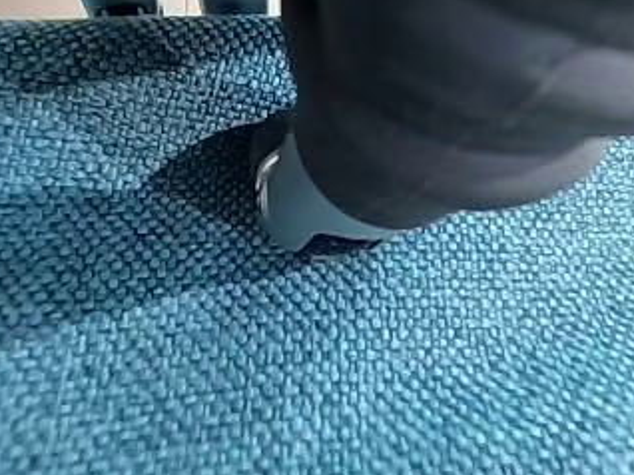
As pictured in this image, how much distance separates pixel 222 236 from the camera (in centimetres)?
9.3

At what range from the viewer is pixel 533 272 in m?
0.104

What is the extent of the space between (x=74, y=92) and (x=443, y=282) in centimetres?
6.5

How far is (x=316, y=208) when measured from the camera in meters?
0.084

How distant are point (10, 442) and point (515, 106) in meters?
0.086

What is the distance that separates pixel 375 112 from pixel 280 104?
0.040 metres

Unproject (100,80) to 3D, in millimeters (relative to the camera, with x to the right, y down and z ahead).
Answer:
(-35, -25, 98)

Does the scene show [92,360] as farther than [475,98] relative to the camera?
Yes

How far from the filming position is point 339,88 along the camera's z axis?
69mm

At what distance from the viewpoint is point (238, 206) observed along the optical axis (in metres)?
0.094

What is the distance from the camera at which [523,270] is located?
4.09 inches

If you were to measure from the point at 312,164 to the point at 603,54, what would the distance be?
0.126 feet

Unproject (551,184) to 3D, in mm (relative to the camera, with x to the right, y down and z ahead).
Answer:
(28, -6, 76)

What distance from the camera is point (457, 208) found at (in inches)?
3.10

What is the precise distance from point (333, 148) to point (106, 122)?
0.040 m

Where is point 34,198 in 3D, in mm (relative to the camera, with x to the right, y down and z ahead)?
(-42, -6, 91)

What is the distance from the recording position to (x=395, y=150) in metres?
0.071

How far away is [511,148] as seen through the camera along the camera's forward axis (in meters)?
0.068

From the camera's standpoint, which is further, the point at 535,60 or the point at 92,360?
the point at 92,360

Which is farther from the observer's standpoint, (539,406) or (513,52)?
(539,406)

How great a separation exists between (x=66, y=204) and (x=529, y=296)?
7.3 cm
